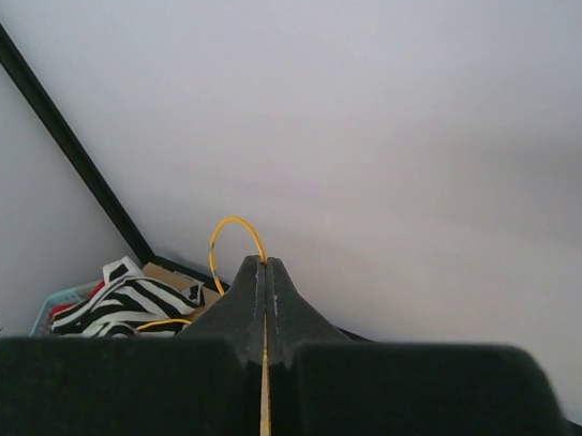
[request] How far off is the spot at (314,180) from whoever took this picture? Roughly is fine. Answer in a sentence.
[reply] The distance between the lens and the spot at (314,180) is 49 centimeters.
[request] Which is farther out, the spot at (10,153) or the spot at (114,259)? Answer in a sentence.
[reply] Of the pair the spot at (10,153) and the spot at (114,259), the one farther out is the spot at (114,259).
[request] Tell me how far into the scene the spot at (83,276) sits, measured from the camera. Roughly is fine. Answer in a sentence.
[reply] Seen from the camera, the spot at (83,276) lies at a depth of 93 centimeters.
